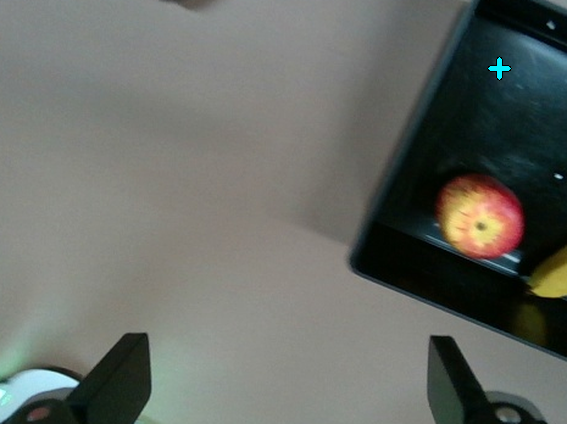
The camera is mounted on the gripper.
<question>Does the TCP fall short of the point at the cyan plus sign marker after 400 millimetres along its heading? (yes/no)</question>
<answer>No.</answer>
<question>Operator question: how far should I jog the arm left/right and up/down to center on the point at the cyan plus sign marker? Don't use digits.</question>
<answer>One hundred seventy millimetres right, one hundred forty millimetres up.</answer>
